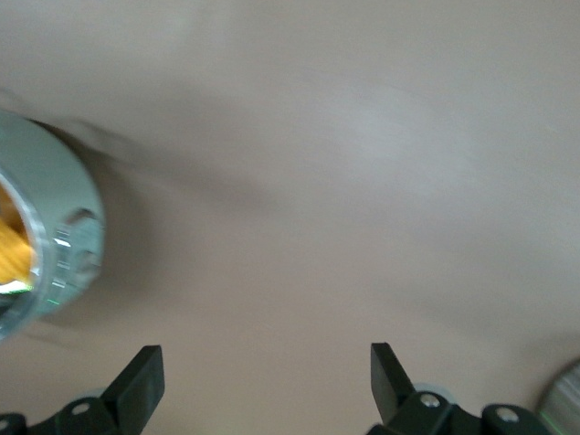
Measure point (184,310) to point (67,124), straight line. In centimetres, please.
Answer: 28.7cm
How much distance separates the camera from point (197,44), in centimetres?
Answer: Somewhere near 41.3cm.
Along the viewing direction, how far away is point (140,15), in centimetres?
Answer: It's roughly 40.3cm from the lens.
Tell me the distance from the viewpoint to point (287,353). In centimetres, please.
Answer: Looks like 53.3cm.
camera to point (415,222) distance pls
In centimetres, please.
Answer: It's about 48.2cm away.
Between point (197,44) and point (140,15), how far is it, in centimetres?
Answer: That's roughly 7.0cm.
How far does point (315,258) lie from the point of view of this shot, in centimetres?
Answer: Its depth is about 49.2cm.
Please estimate how far point (315,258) lies from point (415,222). In centimetres, please.
Answer: 14.5cm or so.
